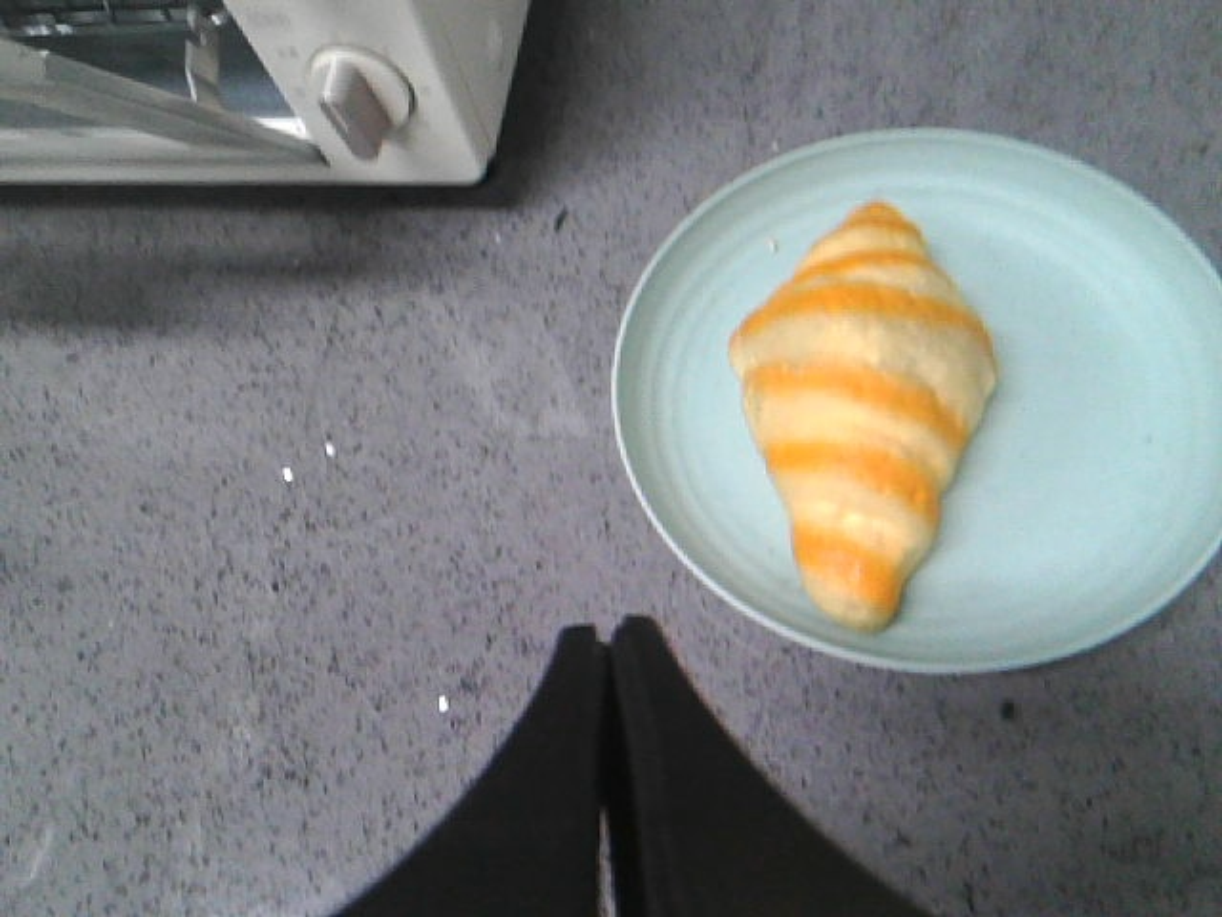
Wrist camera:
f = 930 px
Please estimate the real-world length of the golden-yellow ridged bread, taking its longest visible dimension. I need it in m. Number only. 0.113
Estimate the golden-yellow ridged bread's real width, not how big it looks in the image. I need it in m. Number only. 0.077
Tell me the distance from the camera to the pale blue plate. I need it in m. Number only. 0.300
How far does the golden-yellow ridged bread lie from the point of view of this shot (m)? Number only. 0.284
